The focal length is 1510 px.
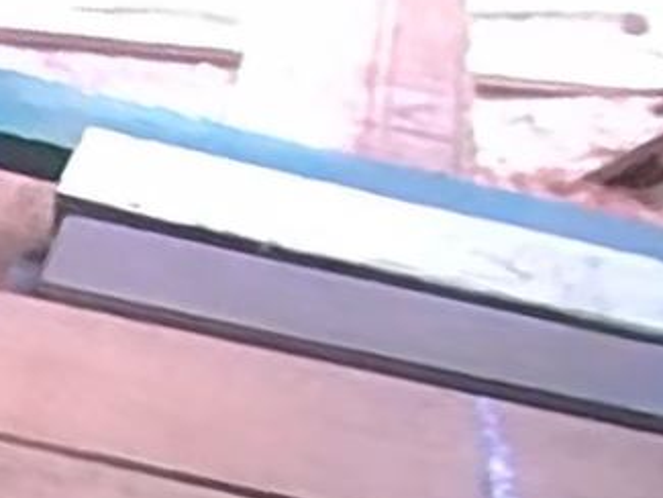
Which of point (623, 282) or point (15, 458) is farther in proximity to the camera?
point (623, 282)

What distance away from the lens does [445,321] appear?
85.1cm

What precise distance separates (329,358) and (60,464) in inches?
6.86

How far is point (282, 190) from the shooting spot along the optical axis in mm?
958

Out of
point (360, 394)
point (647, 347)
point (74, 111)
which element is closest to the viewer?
point (360, 394)

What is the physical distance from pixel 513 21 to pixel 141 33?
0.736 metres

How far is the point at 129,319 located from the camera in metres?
0.794

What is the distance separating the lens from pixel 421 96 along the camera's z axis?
126.2 centimetres

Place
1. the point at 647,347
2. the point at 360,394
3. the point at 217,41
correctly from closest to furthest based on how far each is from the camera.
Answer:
the point at 360,394, the point at 647,347, the point at 217,41

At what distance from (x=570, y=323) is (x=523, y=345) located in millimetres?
44

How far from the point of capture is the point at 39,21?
268.9cm

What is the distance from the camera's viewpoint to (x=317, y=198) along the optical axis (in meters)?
0.952

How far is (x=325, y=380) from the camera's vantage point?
2.575 feet

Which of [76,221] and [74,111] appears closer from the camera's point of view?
[76,221]

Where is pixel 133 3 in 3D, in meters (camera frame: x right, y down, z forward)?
(-0.360, -0.449, 2.734)

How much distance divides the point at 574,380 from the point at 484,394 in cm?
5.4

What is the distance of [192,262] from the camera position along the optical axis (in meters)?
0.841

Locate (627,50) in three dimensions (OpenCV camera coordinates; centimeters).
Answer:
(55.2, -37.3, 287.6)

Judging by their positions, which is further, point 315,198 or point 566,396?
point 315,198

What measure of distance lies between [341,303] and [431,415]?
0.093 metres

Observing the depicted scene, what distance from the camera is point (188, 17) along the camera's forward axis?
2.686 m

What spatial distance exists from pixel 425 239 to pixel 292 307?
0.421ft

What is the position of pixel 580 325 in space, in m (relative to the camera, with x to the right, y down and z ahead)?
(0.141, 0.043, 0.875)
